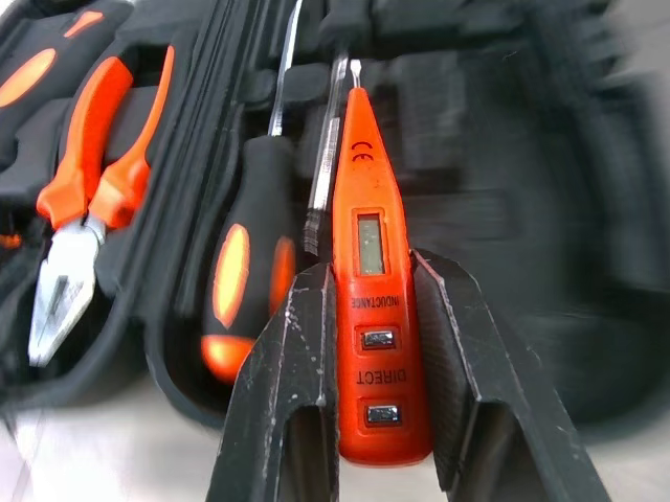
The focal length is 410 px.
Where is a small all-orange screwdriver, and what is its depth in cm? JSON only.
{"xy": [369, 263], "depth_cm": 9.0}
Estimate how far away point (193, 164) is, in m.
0.14
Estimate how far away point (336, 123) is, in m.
0.14
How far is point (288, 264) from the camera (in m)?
0.12
